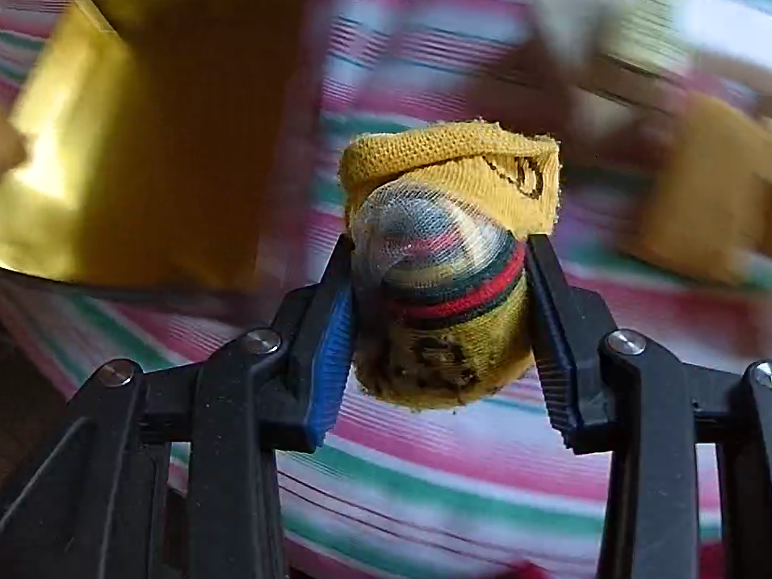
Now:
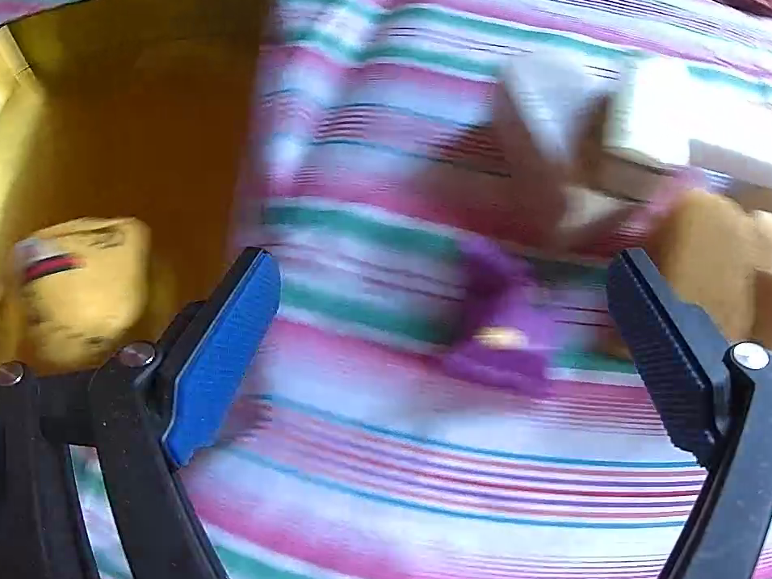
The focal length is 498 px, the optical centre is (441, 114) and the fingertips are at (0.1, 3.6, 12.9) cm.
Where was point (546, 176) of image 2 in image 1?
[564, 86]
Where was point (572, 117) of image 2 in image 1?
[584, 29]
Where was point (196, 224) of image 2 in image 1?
[261, 148]
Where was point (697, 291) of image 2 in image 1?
[706, 203]
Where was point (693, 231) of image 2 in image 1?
[701, 140]
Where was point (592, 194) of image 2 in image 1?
[610, 102]
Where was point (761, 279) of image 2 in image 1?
[770, 192]
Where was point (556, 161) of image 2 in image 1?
[571, 72]
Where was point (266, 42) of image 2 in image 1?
out of view
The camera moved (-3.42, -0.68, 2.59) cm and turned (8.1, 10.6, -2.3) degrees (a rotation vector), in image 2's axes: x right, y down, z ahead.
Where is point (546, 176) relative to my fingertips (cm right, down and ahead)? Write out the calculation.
Match in image 1: (564, 86)
Lens distortion: small
With the camera's turn undone = (564, 86) rotated by (-8.1, -10.6, 2.3) degrees = (469, 160)
Shift in x = 469 - 546 = -77 px
Pixels from centre = 469 - 441 = 28 px
Depth = (focal length * move right - pixels from centre * move ahead) / shift = (498 * (-3.42) - 28 * 2.59) / (-77) = (-1703.16 - 72.52) / (-77) = -1775.68 / (-77) = 23.1 cm
Right of the camera = (x - centre x) * depth / focal length = (546 - 441) * 23.1 / 498 = 4.9 cm
Down from the camera = (y - centre y) * depth / focal length = (176 - 114) * 23.1 / 498 = 2.9 cm
Offset = (right, down, depth) - fingertips = (4.9, 2.9, 23.1) - (0.1, 3.6, 12.9) = (4.8, -0.7, 10.2) cm
Would the fingertips close on that exact spot? no
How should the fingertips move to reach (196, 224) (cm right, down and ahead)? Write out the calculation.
Match in image 1: (261, 148)
Lens distortion: too large to triangulate
Depth: about 25.0 cm
Right of the camera: about -13.7 cm
Down from the camera: about 6.2 cm
Offset = (right, down, depth) - fingertips = (-13.7, 6.2, 25.0) - (0.1, 3.6, 12.9) = (-13.8, 2.6, 12.1) cm
Would the fingertips close on that exact spot? no
